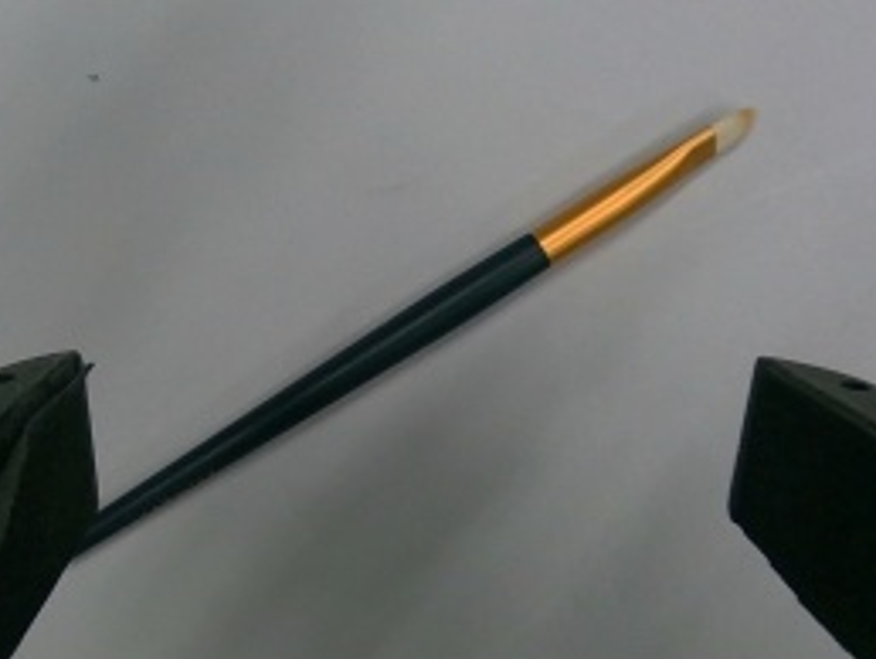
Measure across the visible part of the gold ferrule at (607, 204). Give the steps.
Actual size ~ 3.6 cm
Endpoints: (544, 246), (715, 135)
Size in pixels = sqrt((715 - 544)**2 + (246 - 135)**2) = 204 px
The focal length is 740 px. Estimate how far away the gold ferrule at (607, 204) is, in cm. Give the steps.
Distance from the camera = focal length * actual size / size in pixels = 740 * 3.6 / 204 = 13.1 cm
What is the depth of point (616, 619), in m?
0.14
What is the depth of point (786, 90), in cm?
13.2
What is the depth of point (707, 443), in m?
0.14
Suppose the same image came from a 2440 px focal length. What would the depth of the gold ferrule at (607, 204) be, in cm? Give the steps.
Distance from the camera = focal length * actual size / size in pixels = 2440 * 3.6 / 204 = 43.1 cm
